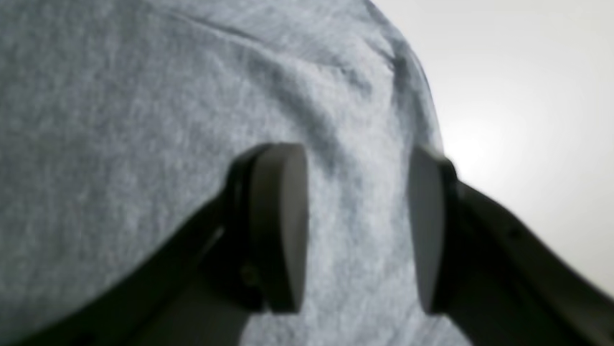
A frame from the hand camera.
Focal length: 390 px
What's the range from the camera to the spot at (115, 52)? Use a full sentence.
The camera is separated from the spot at (115, 52) by 200 mm.
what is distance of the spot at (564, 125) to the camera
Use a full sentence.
In this image, the depth of the spot at (564, 125) is roughly 287 mm.
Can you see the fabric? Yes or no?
yes
